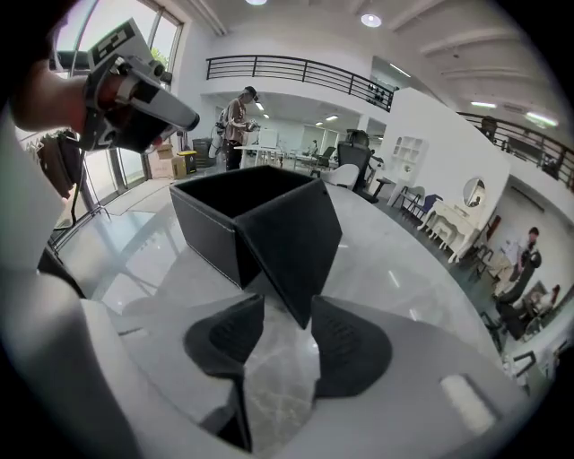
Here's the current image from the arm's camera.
Q1. Depth-wise, point x=390, y=129 or the lid @ x=296, y=234: which comes first? Tell me briefly.
A1. the lid @ x=296, y=234

Q2. distance camera point x=173, y=245
Use mm. Tell me briefly.
A2. I'd estimate 193 mm.

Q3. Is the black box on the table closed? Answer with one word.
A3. No

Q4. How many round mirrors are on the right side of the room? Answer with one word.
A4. One

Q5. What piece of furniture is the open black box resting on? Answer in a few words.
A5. A shiny light-coloured table

Q6. Is the camera more than 1000 mm away from point x=198, y=128? (Y/N)
A6. Y

